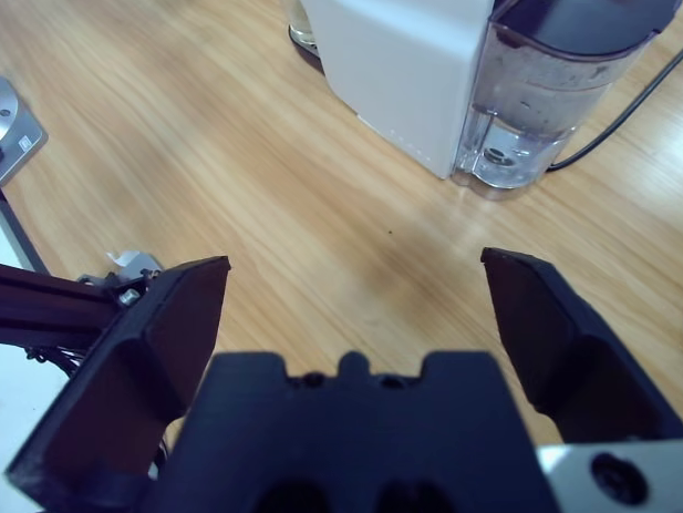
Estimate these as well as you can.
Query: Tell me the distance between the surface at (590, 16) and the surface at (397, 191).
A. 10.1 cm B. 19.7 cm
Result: B. 19.7 cm
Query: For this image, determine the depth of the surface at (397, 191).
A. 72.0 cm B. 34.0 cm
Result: B. 34.0 cm
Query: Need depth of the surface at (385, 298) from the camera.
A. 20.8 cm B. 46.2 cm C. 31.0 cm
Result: C. 31.0 cm
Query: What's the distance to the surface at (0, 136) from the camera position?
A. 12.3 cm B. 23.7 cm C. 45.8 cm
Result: C. 45.8 cm
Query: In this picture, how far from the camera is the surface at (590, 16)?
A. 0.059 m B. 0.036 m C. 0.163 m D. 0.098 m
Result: C. 0.163 m
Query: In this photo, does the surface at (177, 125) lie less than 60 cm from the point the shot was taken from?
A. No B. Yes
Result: B. Yes
